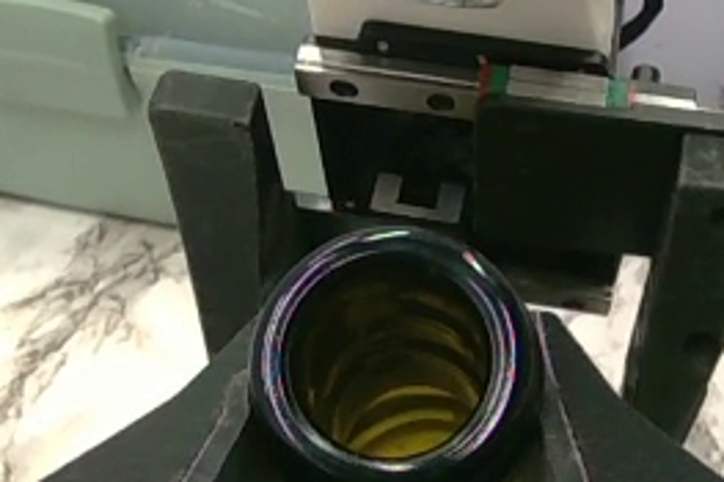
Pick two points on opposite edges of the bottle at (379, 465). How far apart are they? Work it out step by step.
Actual size ≈ 2.0 cm
Opposite edges: (282, 465), (521, 465)
Size in pixels = 521 − 282 = 239 px
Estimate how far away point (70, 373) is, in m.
0.486
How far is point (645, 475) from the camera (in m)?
0.092
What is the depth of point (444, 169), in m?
0.235
